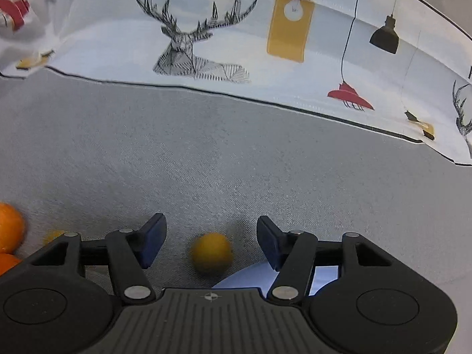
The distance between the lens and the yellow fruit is 14.6 centimetres.
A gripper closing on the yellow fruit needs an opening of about 2.7 centimetres.
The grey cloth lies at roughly 21.6 centimetres from the camera.
